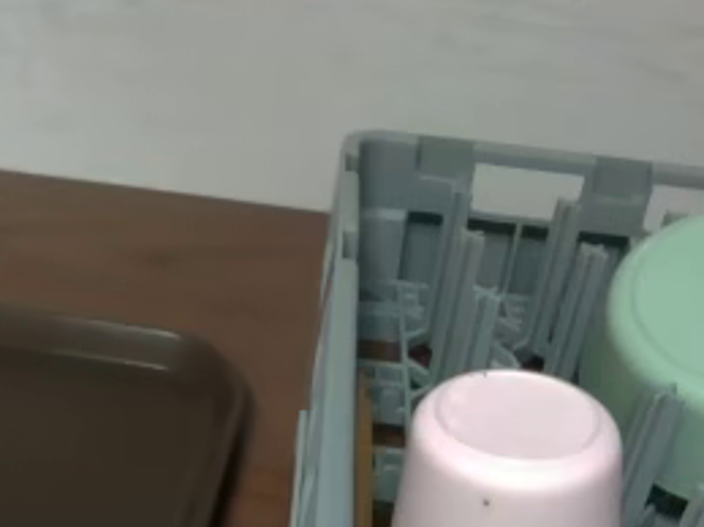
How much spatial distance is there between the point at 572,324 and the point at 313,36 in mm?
249

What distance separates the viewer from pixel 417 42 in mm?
576

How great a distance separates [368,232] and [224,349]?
0.333 ft

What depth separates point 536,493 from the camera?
225 mm

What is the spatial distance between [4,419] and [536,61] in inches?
15.34

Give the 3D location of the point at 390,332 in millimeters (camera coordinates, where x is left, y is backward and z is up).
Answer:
(-19, -464, -37)

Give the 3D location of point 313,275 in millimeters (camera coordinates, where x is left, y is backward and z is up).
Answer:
(24, -544, -8)

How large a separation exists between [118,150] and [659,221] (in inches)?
14.04

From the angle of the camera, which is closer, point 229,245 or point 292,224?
point 229,245

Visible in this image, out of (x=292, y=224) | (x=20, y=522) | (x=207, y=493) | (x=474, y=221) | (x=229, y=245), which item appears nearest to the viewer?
(x=20, y=522)

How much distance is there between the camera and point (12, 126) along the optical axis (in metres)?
0.61

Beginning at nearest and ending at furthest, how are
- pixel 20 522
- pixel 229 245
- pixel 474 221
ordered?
pixel 20 522 → pixel 474 221 → pixel 229 245

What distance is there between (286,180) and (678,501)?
0.37 m

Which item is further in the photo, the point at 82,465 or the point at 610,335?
the point at 82,465

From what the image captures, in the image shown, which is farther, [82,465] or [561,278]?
[561,278]

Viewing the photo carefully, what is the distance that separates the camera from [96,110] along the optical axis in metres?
0.60

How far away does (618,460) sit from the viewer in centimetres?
24.1

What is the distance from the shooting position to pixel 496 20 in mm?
569

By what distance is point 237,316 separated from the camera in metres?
0.49

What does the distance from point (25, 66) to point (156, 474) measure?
13.90 inches

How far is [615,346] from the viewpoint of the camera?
0.32 meters

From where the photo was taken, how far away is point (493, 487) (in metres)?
0.23

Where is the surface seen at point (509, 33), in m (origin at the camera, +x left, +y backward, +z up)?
(-0.097, -0.571, 0.142)
